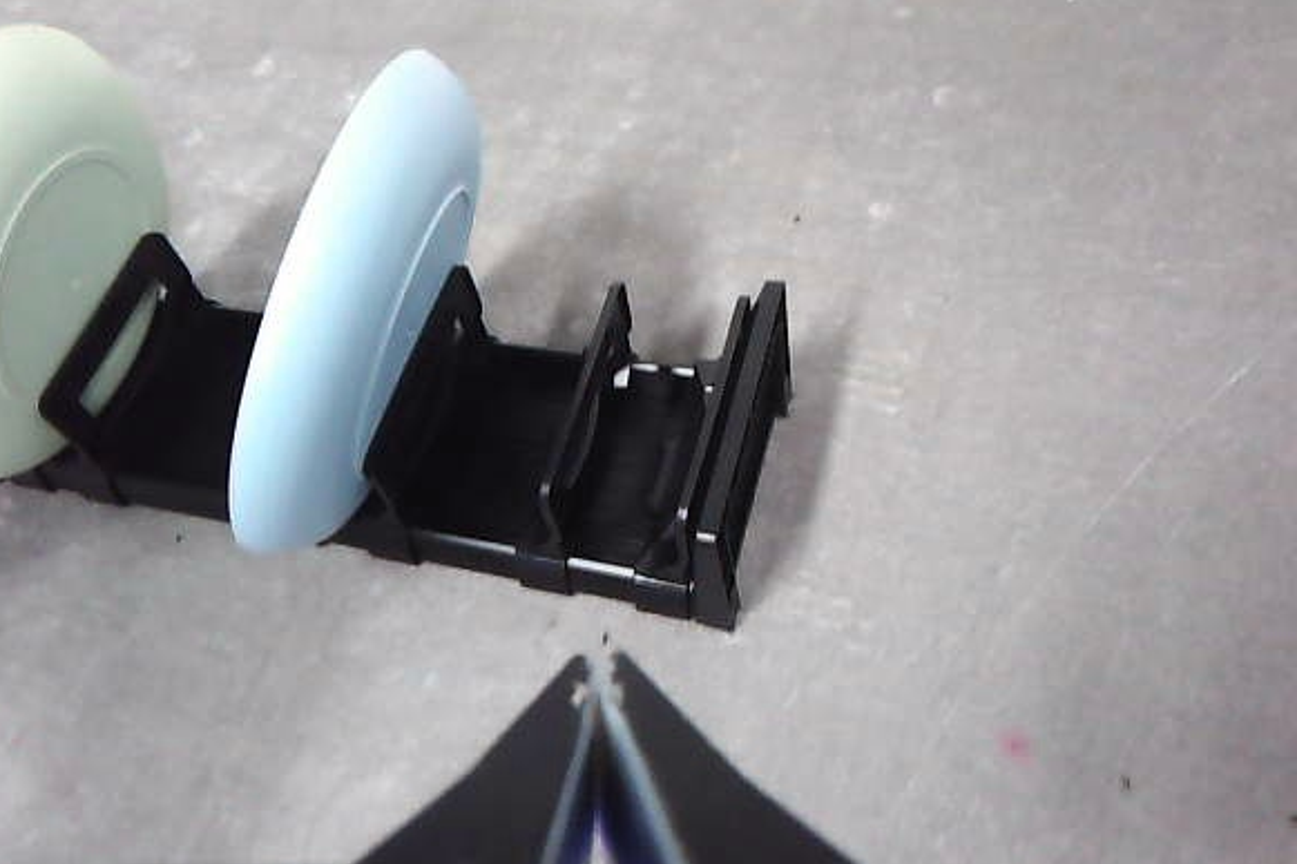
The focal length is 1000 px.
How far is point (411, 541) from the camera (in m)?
0.437
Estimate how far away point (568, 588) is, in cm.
42.4
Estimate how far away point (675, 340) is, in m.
0.486
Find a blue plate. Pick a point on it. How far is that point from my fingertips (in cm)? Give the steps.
Where the fingertips would meet: at (599, 680), depth ≈ 13.4 cm
Blue plate: at (387, 219), depth ≈ 31.0 cm
Forward = object depth − fingertip depth = 31.0 − 13.4 = 17.6 cm
Right of the fingertips ≈ -6.5 cm
Down from the fingertips ≈ -10.8 cm
Distance = √(forward² + right² + down²) = √(17.6² + (-6.5)² + (-10.8)²) = 21.6 cm
